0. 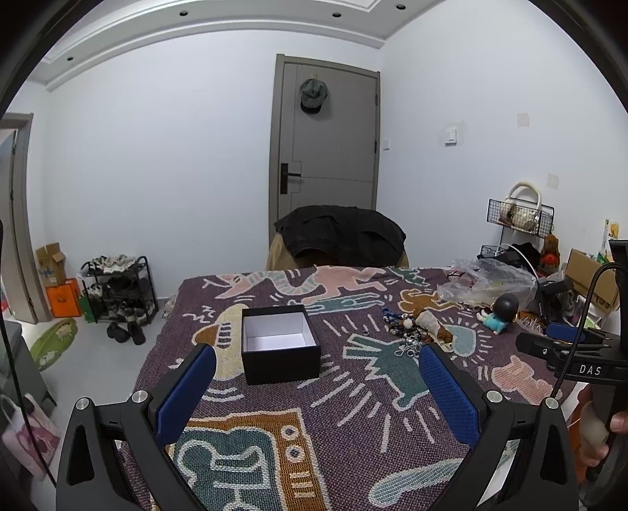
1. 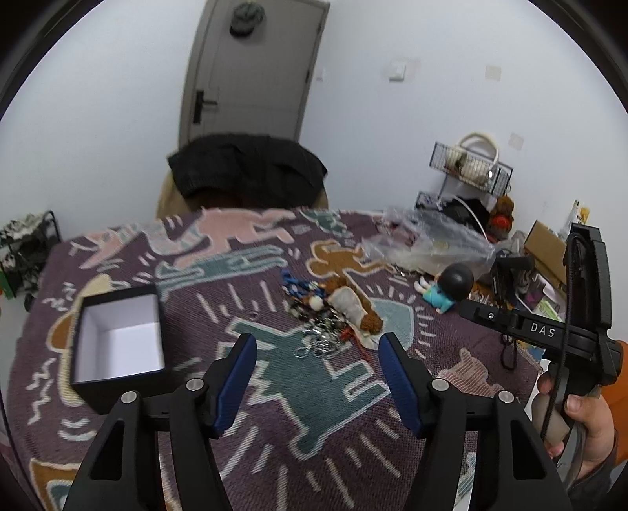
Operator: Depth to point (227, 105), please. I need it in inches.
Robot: 48.4
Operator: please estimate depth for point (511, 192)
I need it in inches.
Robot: 23.1
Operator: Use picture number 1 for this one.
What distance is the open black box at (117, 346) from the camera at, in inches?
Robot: 7.8
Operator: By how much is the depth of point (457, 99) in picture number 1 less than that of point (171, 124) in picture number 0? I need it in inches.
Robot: 25.7
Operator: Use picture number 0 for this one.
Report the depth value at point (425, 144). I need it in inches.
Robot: 49.4
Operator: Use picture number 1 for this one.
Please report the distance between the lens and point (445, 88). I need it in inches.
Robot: 26.1
